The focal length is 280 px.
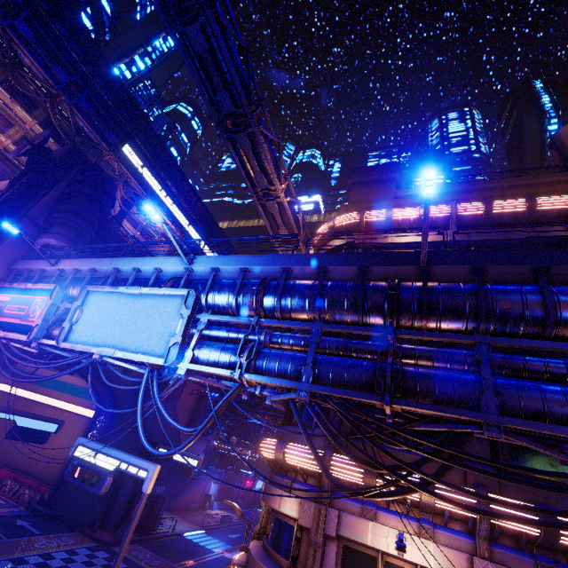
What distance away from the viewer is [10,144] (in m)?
35.0

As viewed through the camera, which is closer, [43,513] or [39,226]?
[39,226]

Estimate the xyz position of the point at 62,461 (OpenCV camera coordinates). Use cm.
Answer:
(-2277, 1821, 2920)

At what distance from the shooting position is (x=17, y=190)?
72.4 feet

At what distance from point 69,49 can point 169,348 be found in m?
46.7

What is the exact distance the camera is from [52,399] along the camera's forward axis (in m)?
33.7

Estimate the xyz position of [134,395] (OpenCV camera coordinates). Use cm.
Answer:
(-1536, 1144, 2917)

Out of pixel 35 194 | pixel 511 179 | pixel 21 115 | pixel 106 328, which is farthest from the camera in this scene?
pixel 21 115

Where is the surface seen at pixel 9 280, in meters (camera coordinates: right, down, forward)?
(-18.38, -0.27, 19.00)

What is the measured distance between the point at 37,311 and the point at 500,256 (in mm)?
20889

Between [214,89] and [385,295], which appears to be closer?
[385,295]

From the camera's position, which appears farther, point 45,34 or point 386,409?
point 45,34

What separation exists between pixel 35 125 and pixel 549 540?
188 ft

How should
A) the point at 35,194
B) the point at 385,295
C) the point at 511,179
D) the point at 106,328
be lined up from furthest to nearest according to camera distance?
the point at 35,194 → the point at 511,179 → the point at 106,328 → the point at 385,295

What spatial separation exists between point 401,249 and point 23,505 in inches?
1504

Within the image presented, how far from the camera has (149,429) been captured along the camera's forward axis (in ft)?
98.9

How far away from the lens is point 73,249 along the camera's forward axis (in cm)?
1847

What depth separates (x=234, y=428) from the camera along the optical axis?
4097 cm

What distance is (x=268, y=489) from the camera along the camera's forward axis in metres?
12.3

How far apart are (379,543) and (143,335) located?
11378 mm

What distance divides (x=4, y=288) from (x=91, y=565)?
19279 millimetres

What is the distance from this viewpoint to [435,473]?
7668 mm

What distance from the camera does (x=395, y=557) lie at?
374 inches
